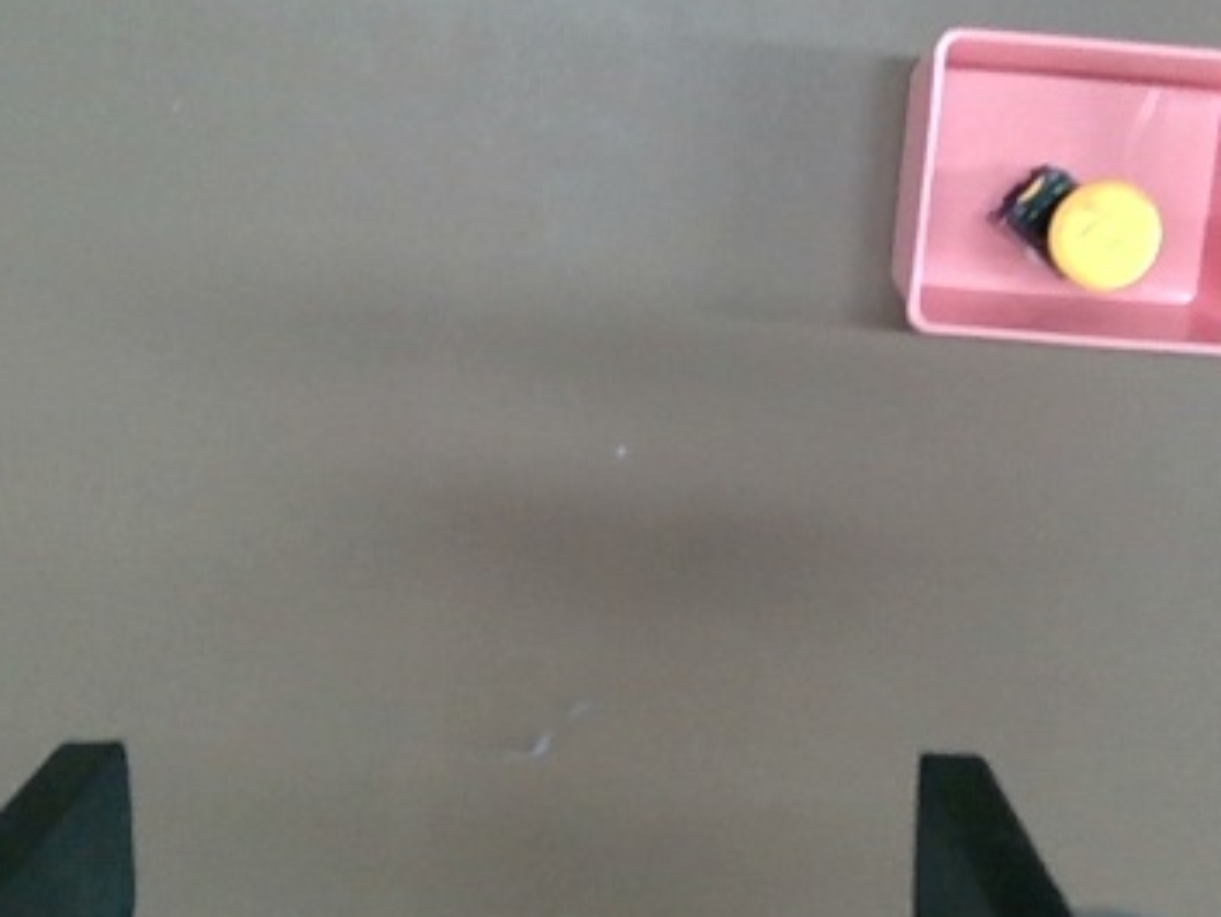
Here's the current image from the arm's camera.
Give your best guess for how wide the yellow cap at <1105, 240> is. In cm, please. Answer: 3.9 centimeters
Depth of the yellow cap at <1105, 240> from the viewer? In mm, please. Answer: 468 millimeters
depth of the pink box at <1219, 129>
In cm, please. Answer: 54.3 centimeters
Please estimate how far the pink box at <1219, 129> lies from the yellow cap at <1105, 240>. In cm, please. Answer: 11.6 centimeters
